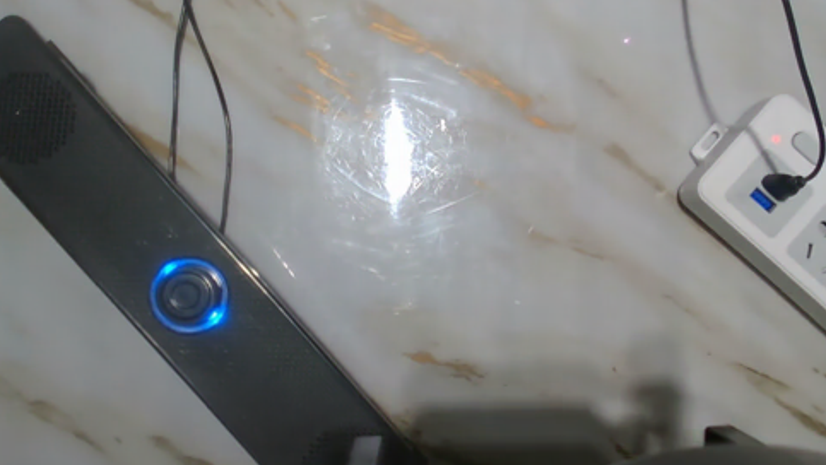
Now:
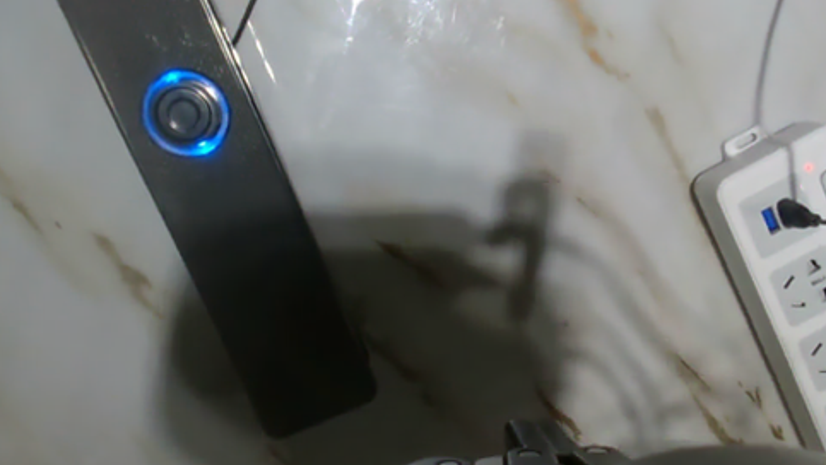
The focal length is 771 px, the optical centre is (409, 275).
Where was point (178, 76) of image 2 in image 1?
[174, 265]
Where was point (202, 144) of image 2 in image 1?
[211, 317]
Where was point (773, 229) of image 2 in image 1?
[770, 207]
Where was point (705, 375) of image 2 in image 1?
[775, 374]
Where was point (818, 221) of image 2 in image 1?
[802, 181]
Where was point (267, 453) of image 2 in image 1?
out of view
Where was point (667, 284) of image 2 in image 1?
[697, 298]
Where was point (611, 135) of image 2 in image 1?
[582, 182]
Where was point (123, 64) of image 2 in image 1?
[125, 271]
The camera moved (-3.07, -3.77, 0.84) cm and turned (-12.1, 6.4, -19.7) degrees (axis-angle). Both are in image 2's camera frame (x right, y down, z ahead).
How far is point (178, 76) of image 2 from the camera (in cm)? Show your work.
Same point in image 1: (174, 265)
Lens distortion: small
With the camera's turn undone = (174, 265) rotated by (12.1, -6.4, 19.7) degrees = (115, -3)
Shift in y = -3 - 76 = -79 px
Pixels from centre = -3 - 275 = -278 px
Depth = (focal length · move down - pixels from centre · move ahead) / shift = (771 · (-3.77) - (-278) · 0.84) / (-79) = (-2906.67 - (-233.52)) / (-79) = -2673.15 / (-79) = 33.8 cm
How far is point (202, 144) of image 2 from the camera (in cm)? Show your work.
Same point in image 1: (211, 317)
Lens distortion: small
With the camera's turn undone = (211, 317) rotated by (12.1, -6.4, 19.7) degrees = (138, 66)
Shift in y = 66 - 144 = -78 px
Pixels from centre = 66 - 275 = -209 px
Depth = (focal length · move down - pixels from centre · move ahead) / shift = (771 · (-3.77) - (-209) · 0.84) / (-78) = (-2906.67 - (-175.56)) / (-78) = -2731.11 / (-78) = 35.0 cm
